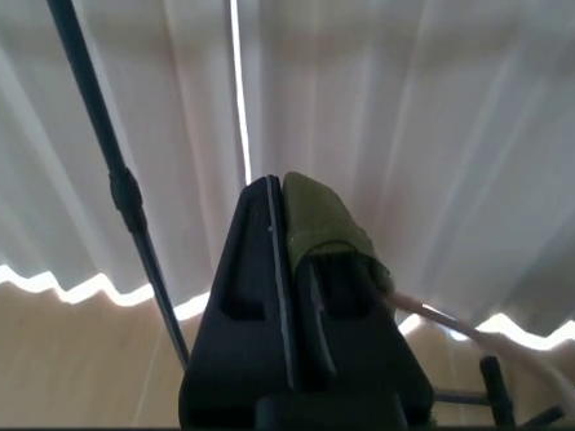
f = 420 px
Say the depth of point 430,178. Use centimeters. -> ~78 cm
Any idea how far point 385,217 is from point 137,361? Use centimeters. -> ~76 cm
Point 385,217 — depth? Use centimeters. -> ~88 cm
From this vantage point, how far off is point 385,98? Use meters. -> ~0.66 m
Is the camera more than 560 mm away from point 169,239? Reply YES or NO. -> YES
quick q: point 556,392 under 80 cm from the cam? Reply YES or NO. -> NO
